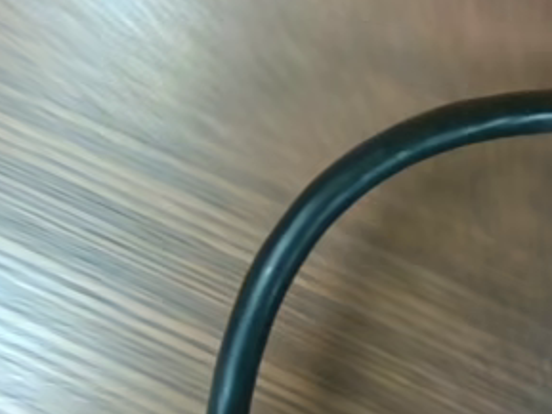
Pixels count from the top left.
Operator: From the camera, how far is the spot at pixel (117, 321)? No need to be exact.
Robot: I'd estimate 0.11 meters.
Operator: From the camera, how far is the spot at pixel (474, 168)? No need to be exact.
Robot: I'd estimate 0.10 meters.
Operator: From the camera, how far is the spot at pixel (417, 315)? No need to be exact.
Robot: I'd estimate 0.10 meters.
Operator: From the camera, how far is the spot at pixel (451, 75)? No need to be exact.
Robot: I'd estimate 0.10 meters.
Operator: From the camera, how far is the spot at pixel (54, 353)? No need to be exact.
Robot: I'd estimate 0.11 meters.
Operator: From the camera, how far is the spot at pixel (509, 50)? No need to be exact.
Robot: I'd estimate 0.10 meters.
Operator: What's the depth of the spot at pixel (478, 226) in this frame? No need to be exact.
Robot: Looks like 0.10 meters.
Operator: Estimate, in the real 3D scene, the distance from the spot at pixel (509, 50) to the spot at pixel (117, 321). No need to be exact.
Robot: About 0.08 meters apart.
